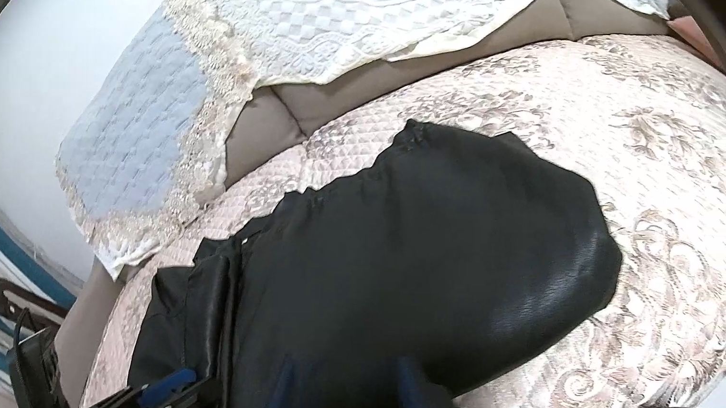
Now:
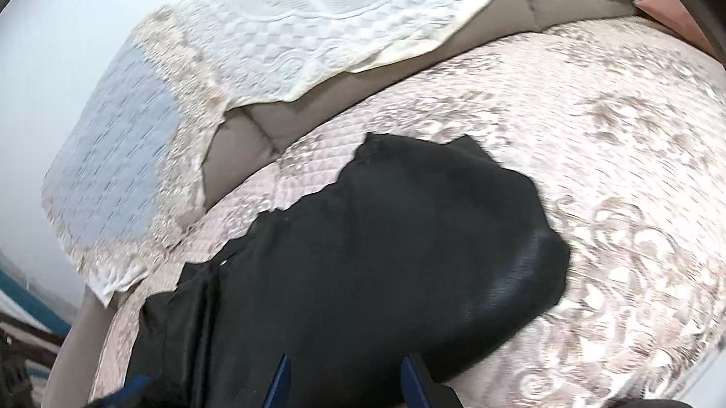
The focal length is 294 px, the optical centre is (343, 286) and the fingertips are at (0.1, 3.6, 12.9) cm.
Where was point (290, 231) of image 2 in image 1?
[323, 213]
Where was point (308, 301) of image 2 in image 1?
[346, 286]
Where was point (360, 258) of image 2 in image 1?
[403, 246]
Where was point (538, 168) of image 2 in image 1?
[581, 172]
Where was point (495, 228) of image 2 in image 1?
[552, 226]
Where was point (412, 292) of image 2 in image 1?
[465, 283]
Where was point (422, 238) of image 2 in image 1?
[474, 228]
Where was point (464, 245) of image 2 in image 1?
[521, 240]
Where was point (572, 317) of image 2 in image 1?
[614, 322]
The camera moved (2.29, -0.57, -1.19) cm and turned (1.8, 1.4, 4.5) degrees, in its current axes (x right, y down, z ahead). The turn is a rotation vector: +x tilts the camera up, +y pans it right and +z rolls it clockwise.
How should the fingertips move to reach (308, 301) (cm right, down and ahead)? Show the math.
Same point in image 1: (346, 286)
Lens distortion: small
With the camera's turn undone = (346, 286) rotated by (-1.8, -1.4, -4.5) degrees = (339, 295)
Parallax in x = 339 - 308 = 31 px
Pixels from centre = 339 - 343 = -4 px
Depth = (focal length × move right - pixels from centre × move ahead) / parallax = (294 × 2.29 - (-4) × (-1.19)) / 31 = (673.26 - 4.76) / 31 = 668.5 / 31 = 21.6 cm
Right of the camera = (x - centre x) × depth / focal length = (308 - 343) × 21.6 / 294 = -2.6 cm
Down from the camera = (y - centre y) × depth / focal length = (301 - 286) × 21.6 / 294 = 1.1 cm
Offset = (right, down, depth) - fingertips = (-2.6, 1.1, 21.6) - (0.1, 3.6, 12.9) = (-2.7, -2.5, 8.7) cm
Is that point where the fingertips would close? no
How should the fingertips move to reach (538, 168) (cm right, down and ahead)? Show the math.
Same point in image 1: (581, 172)
Lens distortion: too large to triangulate
Depth ≈ 18.4 cm
Right of the camera ≈ 15.7 cm
Down from the camera ≈ -9.5 cm
Offset = (right, down, depth) - fingertips = (15.7, -9.5, 18.4) - (0.1, 3.6, 12.9) = (15.6, -13.1, 5.5) cm
Is that point where the fingertips would close? no
